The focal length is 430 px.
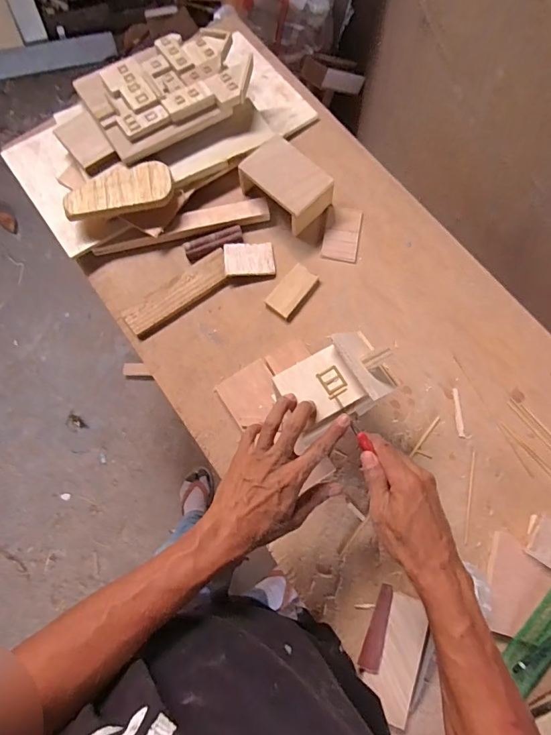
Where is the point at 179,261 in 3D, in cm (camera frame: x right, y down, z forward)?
(-15.8, -17.6, 70.7)

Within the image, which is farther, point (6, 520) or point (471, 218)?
point (6, 520)

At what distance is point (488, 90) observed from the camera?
0.920 m

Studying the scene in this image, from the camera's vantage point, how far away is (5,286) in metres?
1.643

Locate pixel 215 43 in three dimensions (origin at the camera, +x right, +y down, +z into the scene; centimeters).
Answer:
(-10.6, -57.3, 75.4)

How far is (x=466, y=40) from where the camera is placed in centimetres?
95.2

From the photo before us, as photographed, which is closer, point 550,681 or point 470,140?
point 550,681

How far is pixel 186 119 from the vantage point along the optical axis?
709 mm

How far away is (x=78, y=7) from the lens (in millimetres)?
2106

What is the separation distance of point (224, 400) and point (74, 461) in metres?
1.003

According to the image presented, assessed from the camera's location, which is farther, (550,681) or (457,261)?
(457,261)

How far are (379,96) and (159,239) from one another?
39.41 inches

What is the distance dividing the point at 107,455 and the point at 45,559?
1.169 ft

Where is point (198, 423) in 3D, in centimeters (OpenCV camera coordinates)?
(-11.5, 8.4, 63.7)

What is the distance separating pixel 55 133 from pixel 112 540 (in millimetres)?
1146

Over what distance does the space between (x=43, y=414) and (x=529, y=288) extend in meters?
1.502

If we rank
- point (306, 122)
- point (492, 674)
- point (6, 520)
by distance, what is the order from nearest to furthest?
1. point (492, 674)
2. point (306, 122)
3. point (6, 520)

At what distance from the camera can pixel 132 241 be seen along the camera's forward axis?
715 mm

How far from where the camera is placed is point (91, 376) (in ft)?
4.812

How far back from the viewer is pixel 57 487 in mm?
1377

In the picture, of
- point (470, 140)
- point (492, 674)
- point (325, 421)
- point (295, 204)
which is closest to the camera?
point (492, 674)

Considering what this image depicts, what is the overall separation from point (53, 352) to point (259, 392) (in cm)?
118.7

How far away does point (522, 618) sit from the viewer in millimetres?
537
